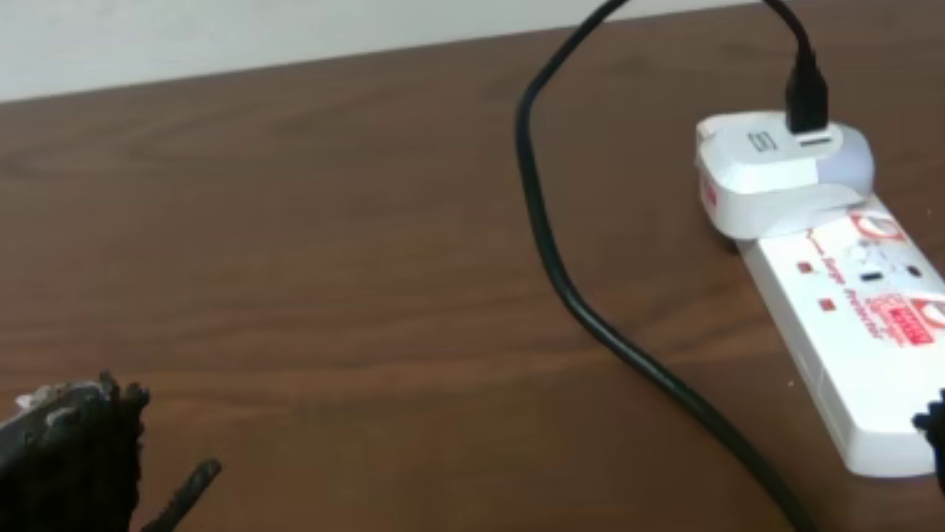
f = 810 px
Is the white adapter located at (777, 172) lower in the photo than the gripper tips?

no

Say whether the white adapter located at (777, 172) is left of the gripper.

no

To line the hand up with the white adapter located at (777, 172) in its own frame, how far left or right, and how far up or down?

right by 0.104 m, then down by 0.073 m

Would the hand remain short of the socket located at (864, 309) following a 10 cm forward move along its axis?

yes

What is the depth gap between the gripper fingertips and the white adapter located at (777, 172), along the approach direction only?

0.229 m

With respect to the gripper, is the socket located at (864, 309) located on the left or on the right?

right

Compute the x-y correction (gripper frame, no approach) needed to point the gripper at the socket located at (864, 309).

right by 0.128 m, then down by 0.107 m

